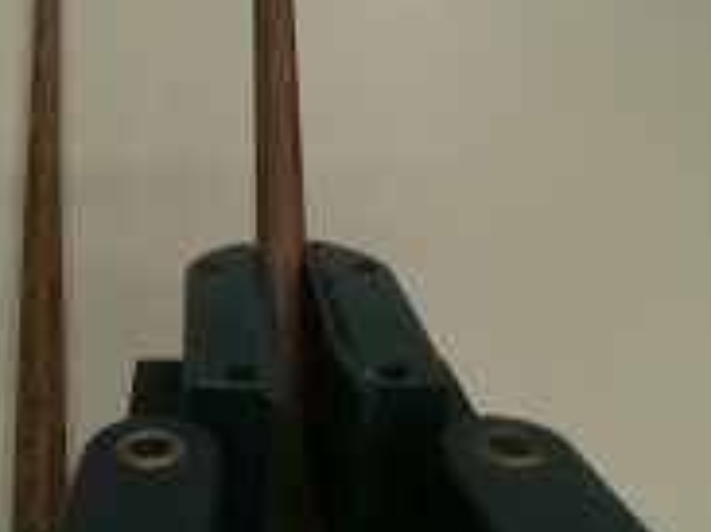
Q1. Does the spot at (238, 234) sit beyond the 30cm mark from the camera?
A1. No

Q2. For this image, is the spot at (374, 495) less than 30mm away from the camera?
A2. No

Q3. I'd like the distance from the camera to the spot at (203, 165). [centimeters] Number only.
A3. 16.3

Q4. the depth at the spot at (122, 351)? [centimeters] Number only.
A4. 13.2

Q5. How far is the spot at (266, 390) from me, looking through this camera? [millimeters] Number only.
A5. 76

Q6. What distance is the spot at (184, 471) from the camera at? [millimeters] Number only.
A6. 67

